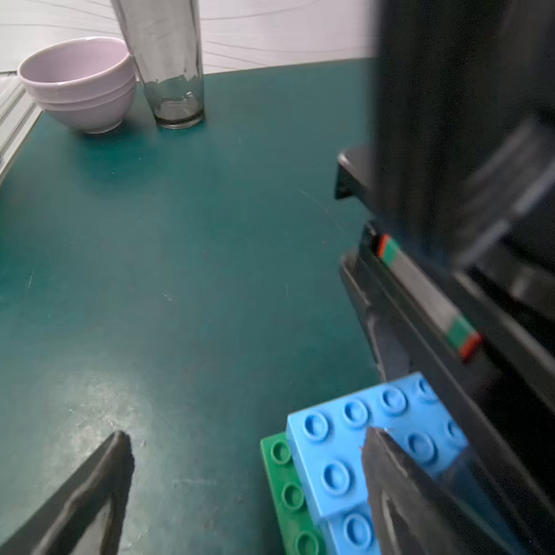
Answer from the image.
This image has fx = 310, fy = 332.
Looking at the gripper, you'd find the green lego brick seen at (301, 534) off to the right in this shot.
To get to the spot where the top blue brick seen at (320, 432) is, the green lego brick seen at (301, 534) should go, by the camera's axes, 0.9 cm to the right, 3.5 cm up and 0.5 cm forward.
